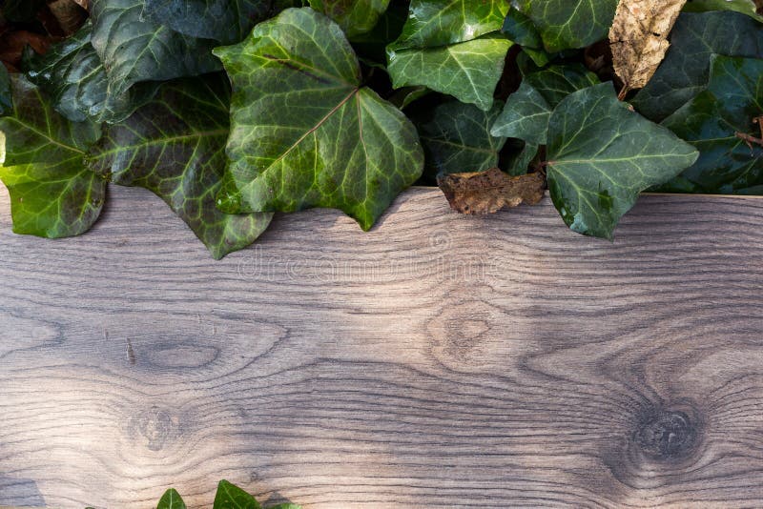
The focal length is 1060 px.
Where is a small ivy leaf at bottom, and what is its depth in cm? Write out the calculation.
Location: (606, 159)
Edges: (562, 216), (640, 115)
Size in the image = sqrt((640 - 562)^2 + (216 - 115)^2) = 128 px
Physical size ≈ 4.5 cm
Depth = focal length * physical size / size in the image = 1060 * 4.5 / 128 = 37.3 cm
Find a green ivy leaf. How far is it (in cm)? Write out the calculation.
Location: (311, 126)
Edges: (252, 32), (374, 221)
Size in the image = sqrt((374 - 252)^2 + (221 - 32)^2) = 225 px
Physical size ≈ 8.1 cm
Depth = focal length * physical size / size in the image = 1060 * 8.1 / 225 = 38.2 cm
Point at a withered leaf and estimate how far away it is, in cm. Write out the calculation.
Location: (490, 191)
Edges: (443, 192), (545, 189)
Size in the image = sqrt((545 - 443)^2 + (192 - 189)^2) = 102 px
Physical size ≈ 3.7 cm
Depth = focal length * physical size / size in the image = 1060 * 3.7 / 102 = 38.5 cm
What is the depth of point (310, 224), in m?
0.40
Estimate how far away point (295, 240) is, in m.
0.40
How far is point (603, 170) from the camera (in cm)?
37.4
